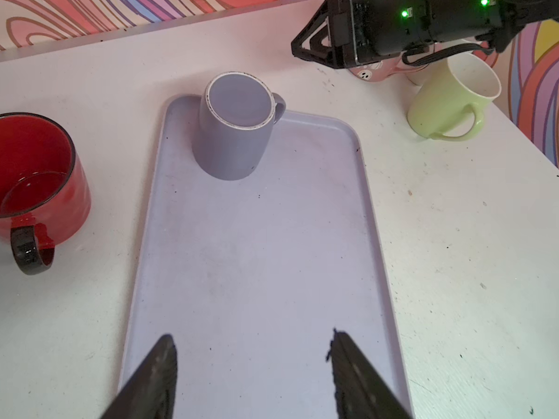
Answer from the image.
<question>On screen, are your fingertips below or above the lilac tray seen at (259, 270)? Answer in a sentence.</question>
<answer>In the image, the fingertips are below the lilac tray seen at (259, 270).</answer>
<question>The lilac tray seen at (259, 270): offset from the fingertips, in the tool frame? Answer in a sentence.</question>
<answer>Move the gripper 8 mm right, 147 mm down and 196 mm forward.</answer>
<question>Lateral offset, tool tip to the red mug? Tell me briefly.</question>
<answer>For the red mug: 226 mm left.</answer>
